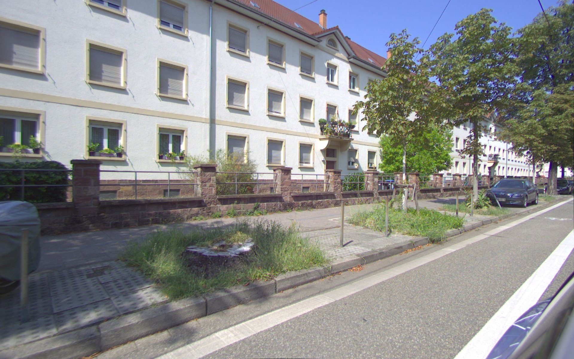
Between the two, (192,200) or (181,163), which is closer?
(192,200)

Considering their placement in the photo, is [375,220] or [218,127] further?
[218,127]

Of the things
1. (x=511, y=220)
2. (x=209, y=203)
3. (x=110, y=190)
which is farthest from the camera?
(x=110, y=190)

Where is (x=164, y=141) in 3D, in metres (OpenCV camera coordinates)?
(-5.74, -1.63, 14.37)

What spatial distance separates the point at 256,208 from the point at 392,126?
4.91 meters

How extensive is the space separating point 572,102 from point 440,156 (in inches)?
391

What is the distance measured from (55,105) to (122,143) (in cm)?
259

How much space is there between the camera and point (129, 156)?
12941 mm

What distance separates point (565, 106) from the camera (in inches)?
928

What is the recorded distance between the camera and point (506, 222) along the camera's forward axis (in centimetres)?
1008

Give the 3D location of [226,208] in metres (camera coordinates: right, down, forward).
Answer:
(-1.76, 0.99, 9.26)

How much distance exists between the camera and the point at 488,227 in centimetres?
901

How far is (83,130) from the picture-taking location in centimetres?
1184

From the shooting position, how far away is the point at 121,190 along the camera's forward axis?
1272 centimetres

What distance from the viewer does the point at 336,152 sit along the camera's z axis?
73.0 feet

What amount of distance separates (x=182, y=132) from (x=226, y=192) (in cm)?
671

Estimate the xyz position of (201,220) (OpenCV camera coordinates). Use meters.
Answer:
(-2.23, 1.18, 8.11)

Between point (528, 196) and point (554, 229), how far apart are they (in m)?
8.96

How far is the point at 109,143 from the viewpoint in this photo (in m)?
12.9

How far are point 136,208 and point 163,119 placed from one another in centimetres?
733

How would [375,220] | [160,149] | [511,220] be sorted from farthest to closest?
[160,149] > [511,220] > [375,220]

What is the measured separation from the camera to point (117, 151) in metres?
12.7
